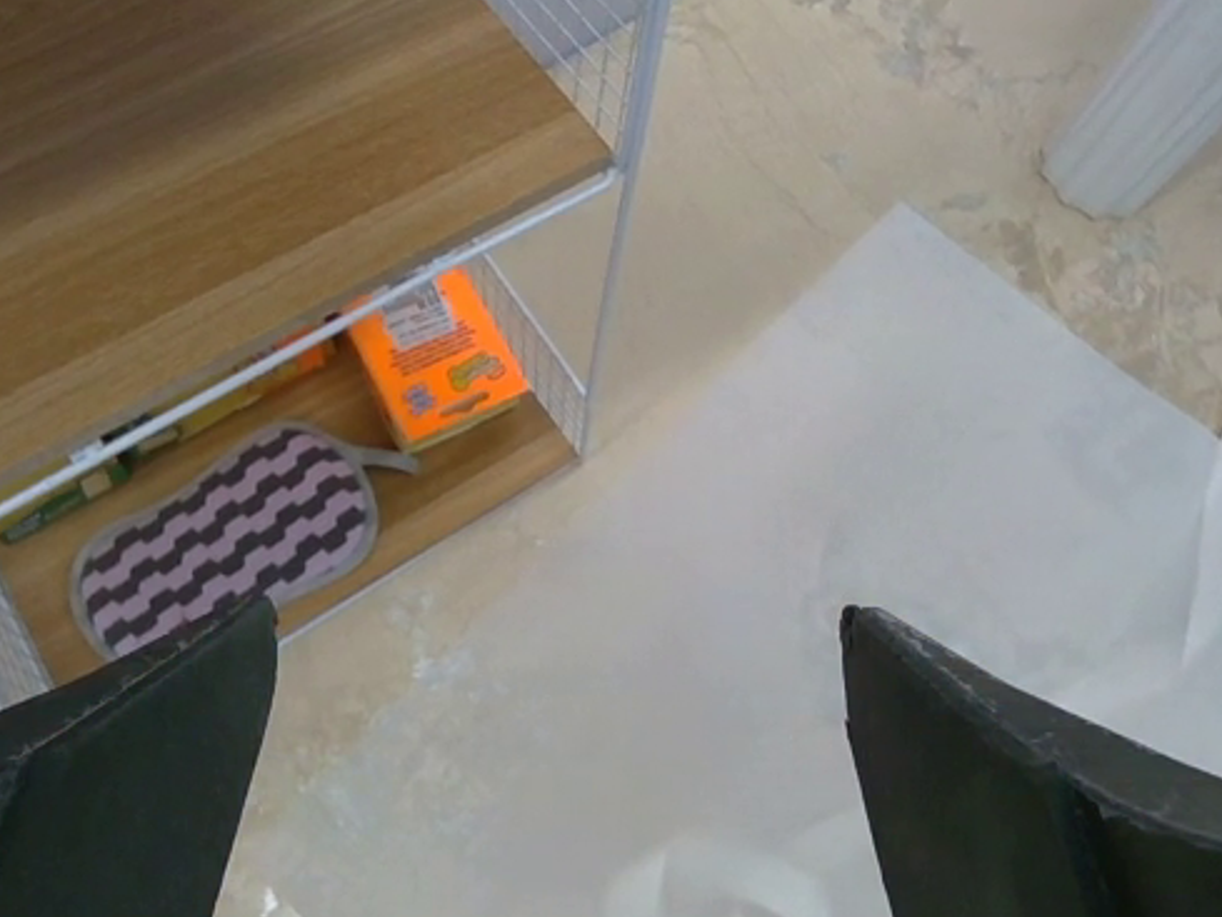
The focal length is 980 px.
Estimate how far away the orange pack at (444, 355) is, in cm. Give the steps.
Actual size ≈ 7.2 cm
Edge pixels: (375, 390), (498, 329)
Size in pixels = √((498 - 375)² + (390 - 329)²) = 137 px
Depth = focal length × actual size / size in pixels = 980 × 7.2 / 137 = 51.5 cm
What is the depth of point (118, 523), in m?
0.499
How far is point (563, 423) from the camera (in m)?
0.550
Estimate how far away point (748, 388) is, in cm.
59.7
